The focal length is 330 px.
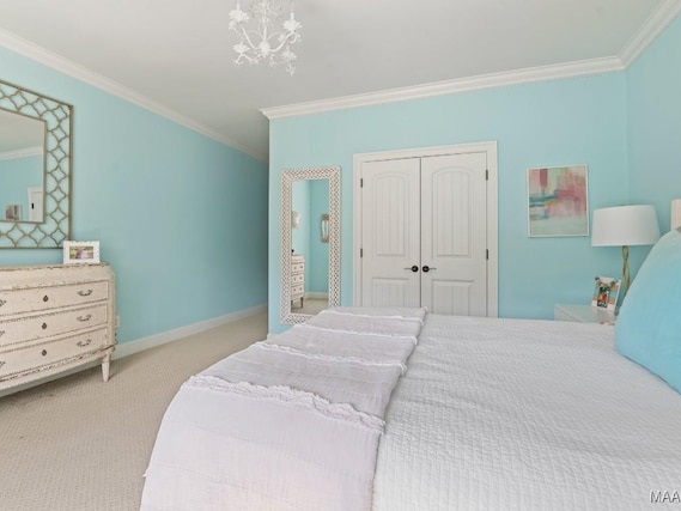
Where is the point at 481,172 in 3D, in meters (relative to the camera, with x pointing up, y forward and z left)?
(0.78, 3.08, -1.34)

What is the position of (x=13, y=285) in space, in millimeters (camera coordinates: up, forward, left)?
(-191, 2087, 2067)

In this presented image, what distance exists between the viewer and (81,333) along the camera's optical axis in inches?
97.3

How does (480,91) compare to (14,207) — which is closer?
(14,207)

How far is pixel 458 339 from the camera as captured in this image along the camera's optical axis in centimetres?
149

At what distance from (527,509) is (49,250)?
3446 mm

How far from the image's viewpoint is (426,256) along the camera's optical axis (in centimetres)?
326

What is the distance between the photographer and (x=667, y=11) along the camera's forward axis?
208 centimetres

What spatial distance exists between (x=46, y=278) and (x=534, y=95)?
4150mm

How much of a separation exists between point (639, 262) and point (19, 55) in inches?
197

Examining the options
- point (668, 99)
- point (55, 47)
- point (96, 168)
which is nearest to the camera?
point (668, 99)

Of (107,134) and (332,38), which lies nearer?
(332,38)

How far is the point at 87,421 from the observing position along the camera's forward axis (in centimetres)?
210

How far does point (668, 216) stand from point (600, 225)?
39 centimetres

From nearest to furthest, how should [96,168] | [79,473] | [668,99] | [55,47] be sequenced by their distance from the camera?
[79,473], [668,99], [55,47], [96,168]

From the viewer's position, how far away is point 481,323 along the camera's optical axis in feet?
5.76

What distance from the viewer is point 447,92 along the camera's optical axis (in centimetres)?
315

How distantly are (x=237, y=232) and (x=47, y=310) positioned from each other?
2.87m

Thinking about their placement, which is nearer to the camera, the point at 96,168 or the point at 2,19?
the point at 2,19

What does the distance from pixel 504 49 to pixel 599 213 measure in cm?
147

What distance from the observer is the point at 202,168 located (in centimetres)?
430

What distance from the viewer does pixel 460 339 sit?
4.87 ft

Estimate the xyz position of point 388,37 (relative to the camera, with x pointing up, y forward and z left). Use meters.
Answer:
(1.63, 2.44, -0.36)
